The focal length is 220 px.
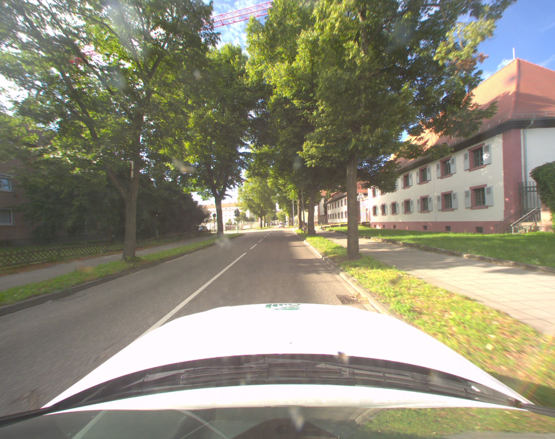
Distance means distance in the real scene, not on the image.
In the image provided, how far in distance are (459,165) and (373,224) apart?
1827 centimetres

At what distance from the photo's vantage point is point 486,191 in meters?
15.6

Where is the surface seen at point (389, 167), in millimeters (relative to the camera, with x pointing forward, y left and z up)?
(15710, -8120, 3688)

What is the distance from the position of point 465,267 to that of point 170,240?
18980 millimetres

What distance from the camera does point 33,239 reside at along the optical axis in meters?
20.0

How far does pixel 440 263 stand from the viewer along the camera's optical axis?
20.8ft

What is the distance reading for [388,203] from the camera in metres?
30.3

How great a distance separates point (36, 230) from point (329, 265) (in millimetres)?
22810

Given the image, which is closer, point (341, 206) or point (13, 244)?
point (13, 244)

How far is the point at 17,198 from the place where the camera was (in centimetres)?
1884

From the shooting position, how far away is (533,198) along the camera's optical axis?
13670 mm

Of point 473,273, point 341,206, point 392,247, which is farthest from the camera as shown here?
point 341,206

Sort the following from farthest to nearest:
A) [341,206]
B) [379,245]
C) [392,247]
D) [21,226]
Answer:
[341,206], [21,226], [379,245], [392,247]

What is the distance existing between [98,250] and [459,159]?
87.9ft

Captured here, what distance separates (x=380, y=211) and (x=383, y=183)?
19.3 m

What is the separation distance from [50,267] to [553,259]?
15848mm

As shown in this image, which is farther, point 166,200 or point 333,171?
point 166,200

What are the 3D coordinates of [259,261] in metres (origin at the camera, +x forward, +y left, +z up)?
(8.52, 0.71, -1.62)

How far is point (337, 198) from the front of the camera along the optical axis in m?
56.9

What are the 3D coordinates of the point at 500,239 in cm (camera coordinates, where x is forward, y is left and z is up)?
(980, -1015, -88)

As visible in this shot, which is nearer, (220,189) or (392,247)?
(392,247)

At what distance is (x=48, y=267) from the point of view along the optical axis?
846 centimetres

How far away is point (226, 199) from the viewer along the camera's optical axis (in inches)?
821
